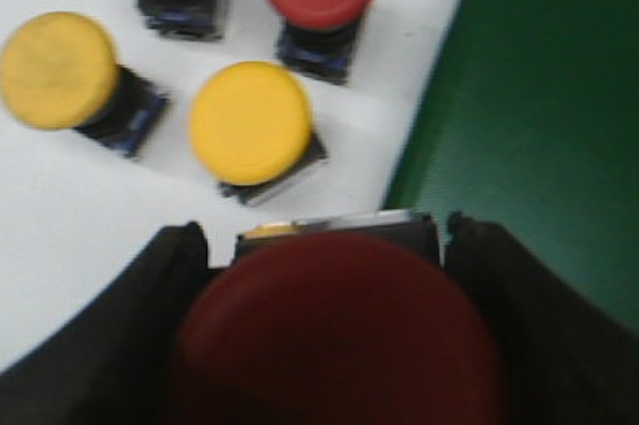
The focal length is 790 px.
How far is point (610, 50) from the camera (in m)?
0.248
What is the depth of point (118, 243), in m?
0.313
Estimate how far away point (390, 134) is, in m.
0.317
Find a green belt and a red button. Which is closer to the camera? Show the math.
Green belt: pixel (626, 150), depth ≈ 24.2 cm
Red button: pixel (335, 372), depth ≈ 8.3 cm
Compare the depths: 8.3 < 24.2
Answer: red button
